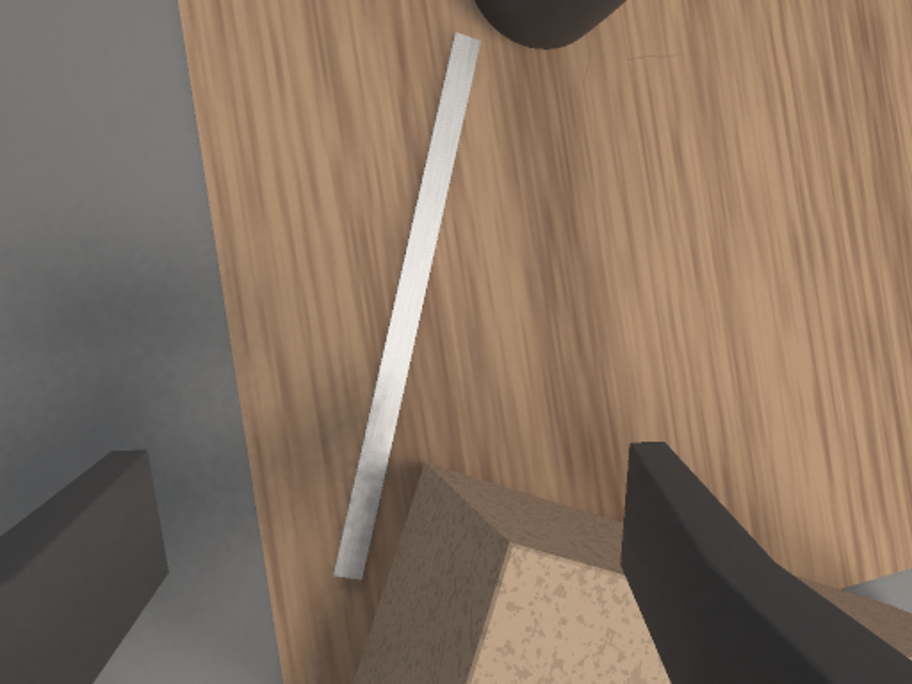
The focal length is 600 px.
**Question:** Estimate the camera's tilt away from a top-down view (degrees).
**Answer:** 13

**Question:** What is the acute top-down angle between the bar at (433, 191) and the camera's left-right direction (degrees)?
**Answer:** 78

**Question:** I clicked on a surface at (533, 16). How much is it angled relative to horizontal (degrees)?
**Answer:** 83

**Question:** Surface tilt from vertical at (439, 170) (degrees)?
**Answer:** 90

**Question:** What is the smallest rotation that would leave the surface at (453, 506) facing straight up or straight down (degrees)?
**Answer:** 90

